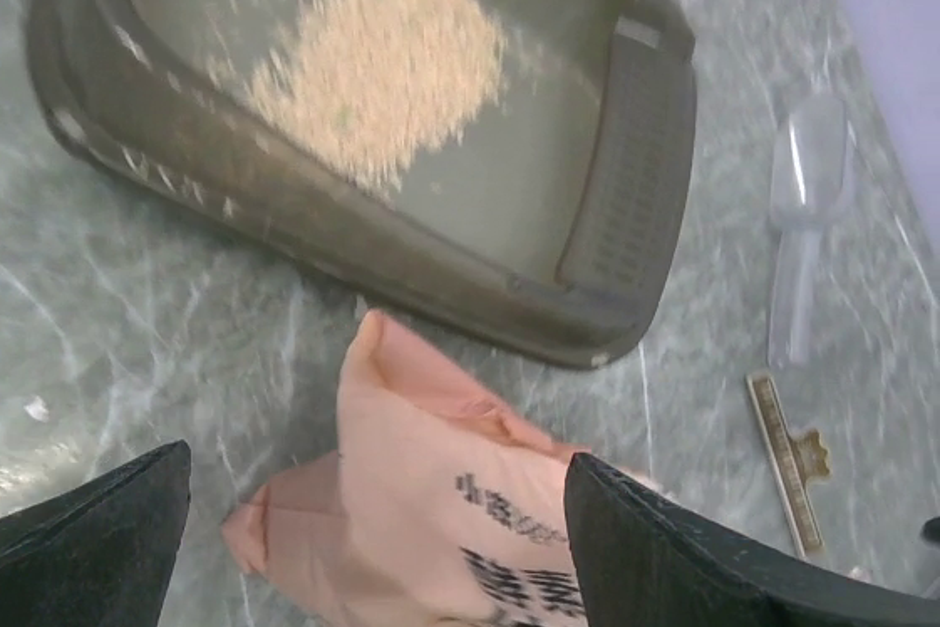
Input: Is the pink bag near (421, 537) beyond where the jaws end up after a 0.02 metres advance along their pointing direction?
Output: No
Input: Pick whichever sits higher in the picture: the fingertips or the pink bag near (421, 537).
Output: The fingertips are higher in the picture.
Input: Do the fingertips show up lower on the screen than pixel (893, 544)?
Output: No.
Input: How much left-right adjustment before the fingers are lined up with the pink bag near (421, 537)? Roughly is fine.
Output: 1 centimetre right to line up with the pink bag near (421, 537).
